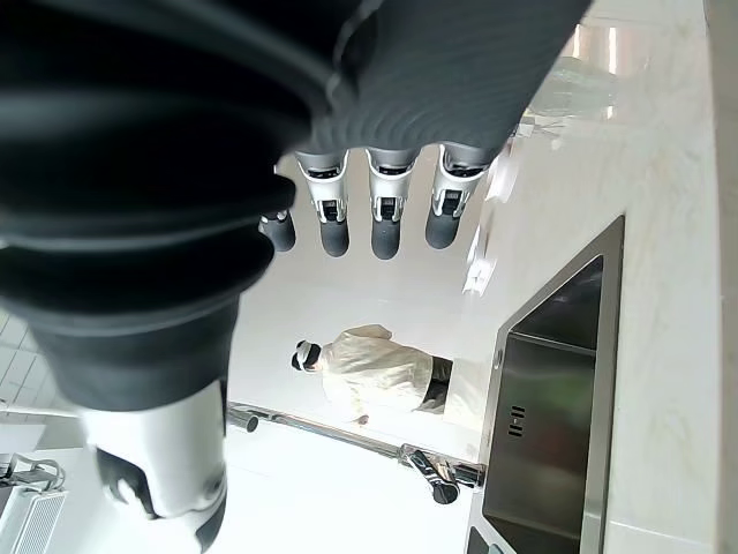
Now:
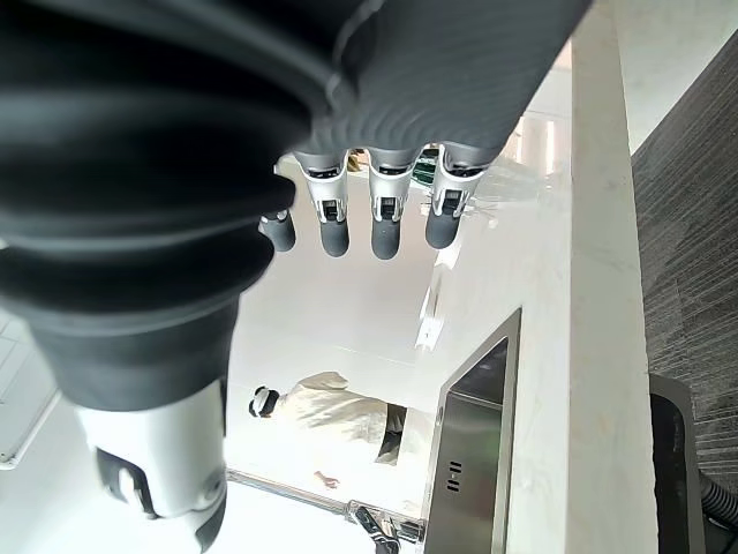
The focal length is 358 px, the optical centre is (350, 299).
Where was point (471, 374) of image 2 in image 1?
[540, 310]
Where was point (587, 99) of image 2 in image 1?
out of view
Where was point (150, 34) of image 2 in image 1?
on the gripper
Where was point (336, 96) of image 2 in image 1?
on the gripper
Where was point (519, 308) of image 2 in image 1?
[621, 216]
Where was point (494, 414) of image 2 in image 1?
[567, 357]
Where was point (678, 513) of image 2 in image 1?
out of view
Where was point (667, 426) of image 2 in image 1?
out of view
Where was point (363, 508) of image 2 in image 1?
[419, 452]
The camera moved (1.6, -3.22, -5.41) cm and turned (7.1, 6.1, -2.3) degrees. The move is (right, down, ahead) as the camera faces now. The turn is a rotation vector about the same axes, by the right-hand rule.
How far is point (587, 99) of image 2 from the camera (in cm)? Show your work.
Same point in image 1: out of view, so can't triangulate
Depth by eye ≈ 35.2 cm
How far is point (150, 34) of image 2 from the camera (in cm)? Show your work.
Same point in image 1: it moves with the camera, so can't triangulate
Depth by eye ≈ 3.9 cm
